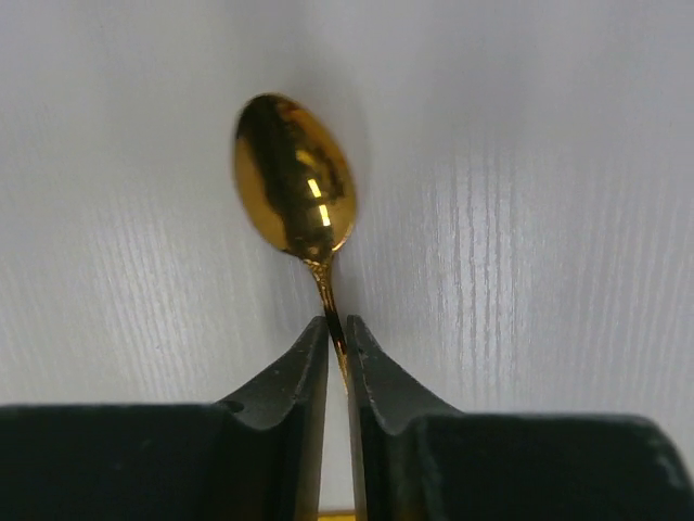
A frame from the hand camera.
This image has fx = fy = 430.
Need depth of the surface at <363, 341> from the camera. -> 11.4 centimeters
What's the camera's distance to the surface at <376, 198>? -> 13.6 centimeters
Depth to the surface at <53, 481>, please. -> 3.0 centimeters
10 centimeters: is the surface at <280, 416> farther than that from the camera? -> no
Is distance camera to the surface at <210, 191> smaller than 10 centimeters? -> no
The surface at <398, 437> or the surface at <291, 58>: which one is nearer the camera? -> the surface at <398, 437>
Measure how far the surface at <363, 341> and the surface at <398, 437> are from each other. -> 7.6 centimeters
